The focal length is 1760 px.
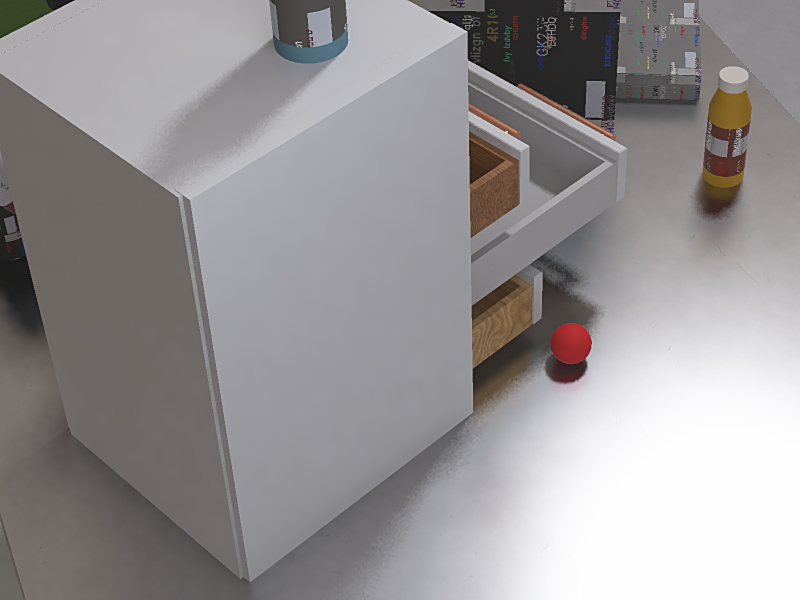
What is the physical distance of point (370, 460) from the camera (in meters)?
1.573

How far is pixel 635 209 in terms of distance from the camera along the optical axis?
186.9 cm

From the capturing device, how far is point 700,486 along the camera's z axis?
158.7 cm

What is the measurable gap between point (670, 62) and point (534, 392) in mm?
514

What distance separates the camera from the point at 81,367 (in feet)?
5.091

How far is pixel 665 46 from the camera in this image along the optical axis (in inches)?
79.70

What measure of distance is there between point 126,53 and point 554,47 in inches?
25.24

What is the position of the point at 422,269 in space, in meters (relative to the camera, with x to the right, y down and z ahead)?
(0.019, -0.026, 1.484)

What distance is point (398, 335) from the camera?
1.507 meters

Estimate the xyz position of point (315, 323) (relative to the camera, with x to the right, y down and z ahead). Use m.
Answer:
(-0.068, 0.019, 1.411)

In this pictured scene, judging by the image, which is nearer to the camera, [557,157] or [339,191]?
[339,191]

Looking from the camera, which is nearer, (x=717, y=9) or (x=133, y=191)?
(x=133, y=191)

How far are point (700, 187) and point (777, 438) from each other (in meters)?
0.365

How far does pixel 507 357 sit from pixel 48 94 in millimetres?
574

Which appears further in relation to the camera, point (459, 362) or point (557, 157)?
point (557, 157)

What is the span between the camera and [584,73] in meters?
1.899

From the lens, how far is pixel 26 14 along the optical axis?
7.895ft

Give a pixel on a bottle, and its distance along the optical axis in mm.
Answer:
(727, 129), 1836 mm
